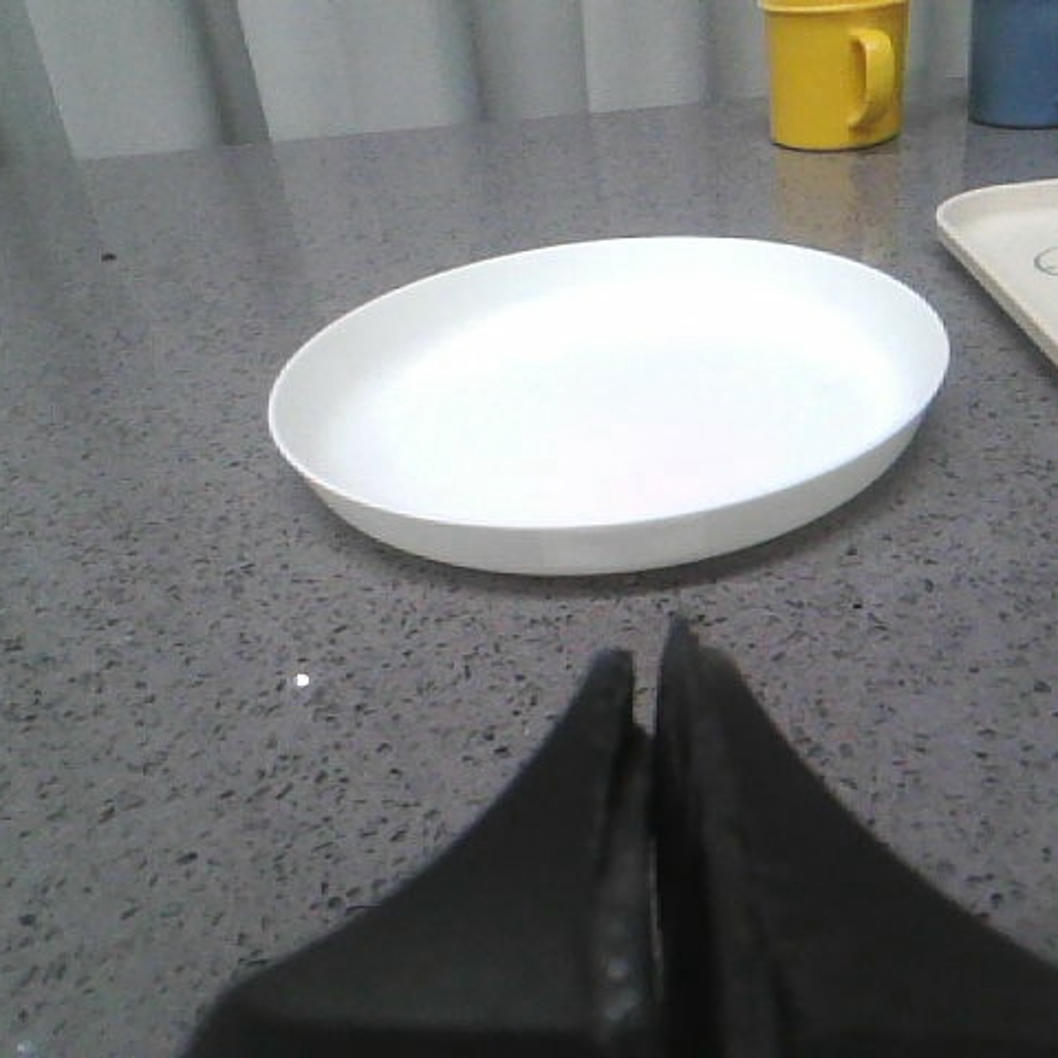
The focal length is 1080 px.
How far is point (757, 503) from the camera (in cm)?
23.1
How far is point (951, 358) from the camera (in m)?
0.330
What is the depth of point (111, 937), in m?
0.169
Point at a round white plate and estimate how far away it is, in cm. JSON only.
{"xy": [611, 400], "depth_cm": 32.0}
